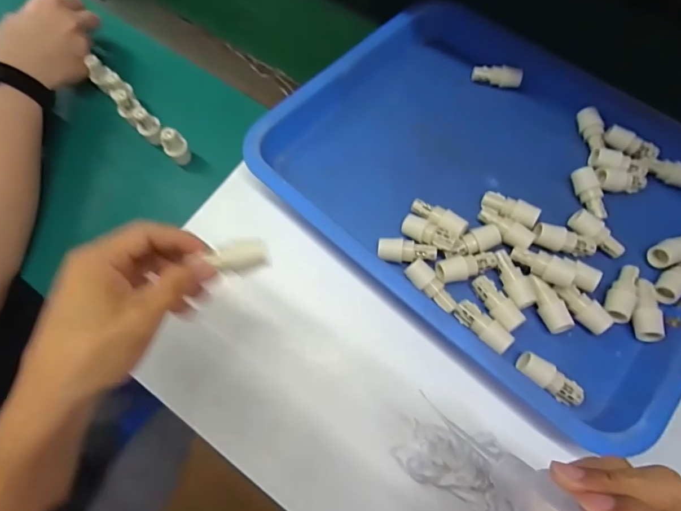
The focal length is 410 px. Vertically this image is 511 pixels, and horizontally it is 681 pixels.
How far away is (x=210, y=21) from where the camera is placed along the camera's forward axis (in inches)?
25.09

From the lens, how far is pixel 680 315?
0.36 metres

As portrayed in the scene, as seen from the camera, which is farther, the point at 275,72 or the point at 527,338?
the point at 275,72

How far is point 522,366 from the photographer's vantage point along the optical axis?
34.0cm

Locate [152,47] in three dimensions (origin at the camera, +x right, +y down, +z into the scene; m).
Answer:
(-0.229, -0.254, 0.501)

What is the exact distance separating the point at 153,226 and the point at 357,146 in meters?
0.27

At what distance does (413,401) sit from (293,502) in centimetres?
12.7

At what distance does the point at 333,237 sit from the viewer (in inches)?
14.95

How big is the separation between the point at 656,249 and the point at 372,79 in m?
0.33

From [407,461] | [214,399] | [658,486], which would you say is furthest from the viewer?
[214,399]

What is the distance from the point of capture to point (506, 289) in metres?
0.37

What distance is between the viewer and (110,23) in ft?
1.65

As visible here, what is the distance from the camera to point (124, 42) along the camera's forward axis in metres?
0.50

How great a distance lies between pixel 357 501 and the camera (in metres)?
0.33

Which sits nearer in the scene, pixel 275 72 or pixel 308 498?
pixel 308 498

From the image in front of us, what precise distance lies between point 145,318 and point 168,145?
254 millimetres

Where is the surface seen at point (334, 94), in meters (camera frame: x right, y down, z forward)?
(-0.006, -0.177, 0.452)

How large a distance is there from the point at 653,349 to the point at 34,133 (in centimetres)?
62.7

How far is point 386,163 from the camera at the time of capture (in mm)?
459

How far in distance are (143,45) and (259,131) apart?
223mm

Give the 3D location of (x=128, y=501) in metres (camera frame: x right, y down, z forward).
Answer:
(-0.502, 0.581, 0.975)

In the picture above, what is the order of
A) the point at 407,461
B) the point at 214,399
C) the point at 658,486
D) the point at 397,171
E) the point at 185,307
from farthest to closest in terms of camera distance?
the point at 397,171, the point at 214,399, the point at 407,461, the point at 185,307, the point at 658,486

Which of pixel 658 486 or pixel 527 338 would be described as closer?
pixel 658 486
